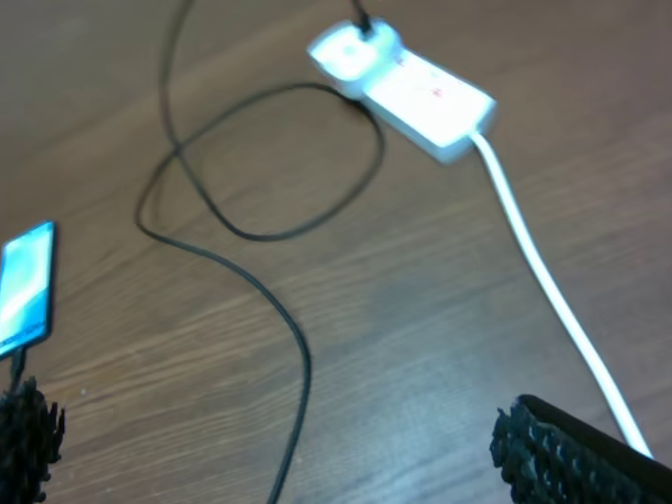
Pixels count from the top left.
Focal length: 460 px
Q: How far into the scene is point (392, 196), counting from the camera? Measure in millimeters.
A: approx. 390 millimeters
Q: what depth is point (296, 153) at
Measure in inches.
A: approx. 17.7 inches
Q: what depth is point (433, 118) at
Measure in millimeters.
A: approx. 386 millimeters
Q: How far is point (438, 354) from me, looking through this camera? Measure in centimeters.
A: approx. 31.6 centimeters
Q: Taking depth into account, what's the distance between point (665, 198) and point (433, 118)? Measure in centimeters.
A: approx. 16.9 centimeters
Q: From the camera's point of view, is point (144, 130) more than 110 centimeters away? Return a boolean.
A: false
